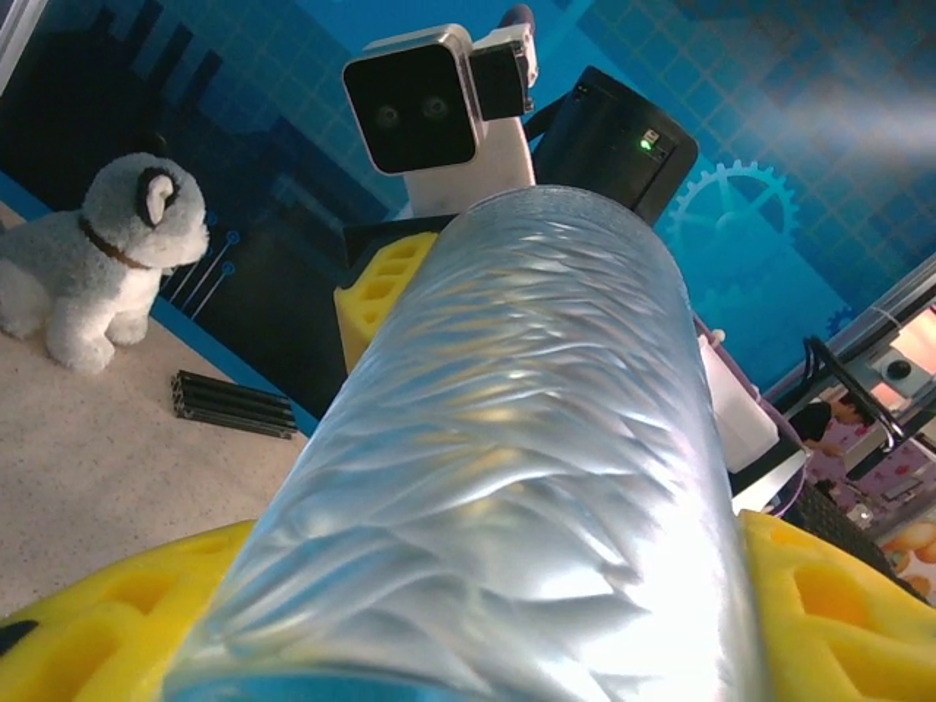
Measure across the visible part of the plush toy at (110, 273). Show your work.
Real size ≈ 14.9 cm
Edge pixels: (70, 212), (146, 328)
Size in pixels = √((146 - 70)² + (328 - 212)²) = 139 px
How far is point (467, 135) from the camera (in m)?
0.198
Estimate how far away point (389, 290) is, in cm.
17.5
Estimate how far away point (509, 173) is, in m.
0.208
